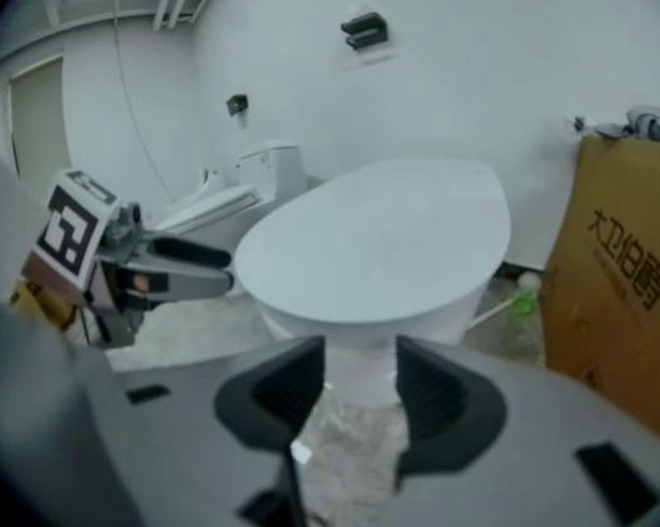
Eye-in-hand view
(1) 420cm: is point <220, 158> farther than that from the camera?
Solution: No.
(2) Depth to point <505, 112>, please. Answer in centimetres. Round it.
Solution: About 35cm.
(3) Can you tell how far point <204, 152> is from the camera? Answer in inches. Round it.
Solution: About 72in.
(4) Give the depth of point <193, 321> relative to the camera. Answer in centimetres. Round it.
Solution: About 81cm.
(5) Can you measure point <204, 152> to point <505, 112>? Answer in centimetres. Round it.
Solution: About 271cm.
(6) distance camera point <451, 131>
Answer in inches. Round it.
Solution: About 20in.
